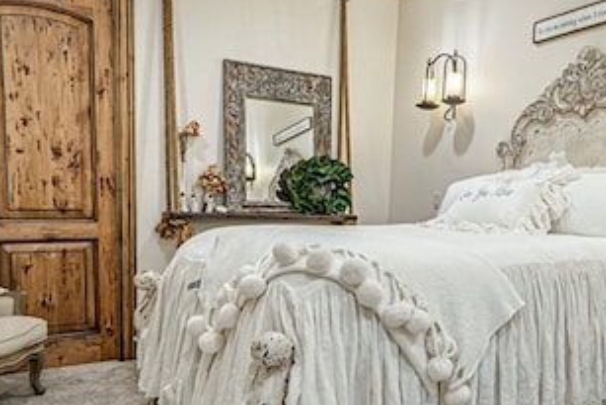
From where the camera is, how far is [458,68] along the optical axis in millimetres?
3603

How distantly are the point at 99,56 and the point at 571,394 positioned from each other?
10.6 feet

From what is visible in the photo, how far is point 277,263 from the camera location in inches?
61.7

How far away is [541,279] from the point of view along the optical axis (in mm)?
1824

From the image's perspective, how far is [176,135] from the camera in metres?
3.69

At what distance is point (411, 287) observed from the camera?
1608 mm

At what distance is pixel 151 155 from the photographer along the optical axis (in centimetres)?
369

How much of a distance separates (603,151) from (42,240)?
329cm

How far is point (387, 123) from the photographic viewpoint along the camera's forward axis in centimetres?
442

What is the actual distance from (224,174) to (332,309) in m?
2.44

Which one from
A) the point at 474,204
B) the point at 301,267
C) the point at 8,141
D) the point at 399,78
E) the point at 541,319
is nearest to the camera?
the point at 301,267

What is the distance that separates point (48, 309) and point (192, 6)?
6.90ft

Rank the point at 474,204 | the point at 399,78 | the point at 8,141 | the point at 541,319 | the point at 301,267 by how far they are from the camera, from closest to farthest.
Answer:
the point at 301,267
the point at 541,319
the point at 474,204
the point at 8,141
the point at 399,78

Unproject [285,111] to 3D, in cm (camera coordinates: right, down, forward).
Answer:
(-10, -70, 399)

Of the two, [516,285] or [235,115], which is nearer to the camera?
[516,285]

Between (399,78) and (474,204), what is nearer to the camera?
(474,204)

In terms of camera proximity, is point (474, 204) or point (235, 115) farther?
point (235, 115)

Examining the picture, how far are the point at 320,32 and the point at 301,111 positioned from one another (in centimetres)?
67

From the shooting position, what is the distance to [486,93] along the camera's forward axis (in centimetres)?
346

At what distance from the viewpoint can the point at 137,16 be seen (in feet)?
11.7

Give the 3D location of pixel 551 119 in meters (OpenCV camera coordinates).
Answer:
(1.50, -0.50, 2.91)

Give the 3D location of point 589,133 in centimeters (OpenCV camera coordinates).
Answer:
(161, -38, 268)

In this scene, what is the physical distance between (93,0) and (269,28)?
3.74 ft
